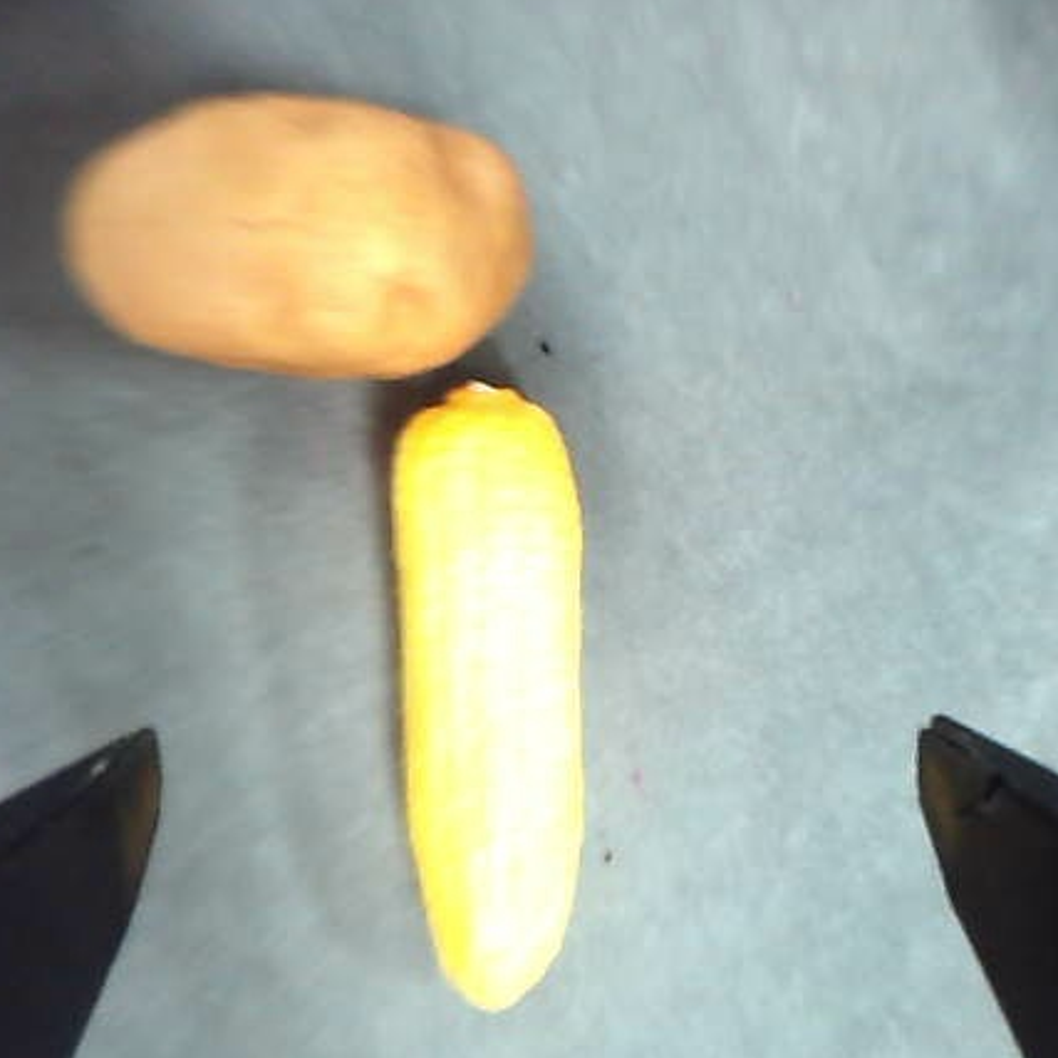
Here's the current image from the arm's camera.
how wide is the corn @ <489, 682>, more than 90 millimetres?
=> nope
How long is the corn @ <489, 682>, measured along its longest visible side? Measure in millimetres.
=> 138 millimetres
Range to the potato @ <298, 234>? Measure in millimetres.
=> 220 millimetres
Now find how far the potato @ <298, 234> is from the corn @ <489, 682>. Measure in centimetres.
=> 9.9 centimetres
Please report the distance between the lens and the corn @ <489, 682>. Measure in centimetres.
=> 23.9 centimetres
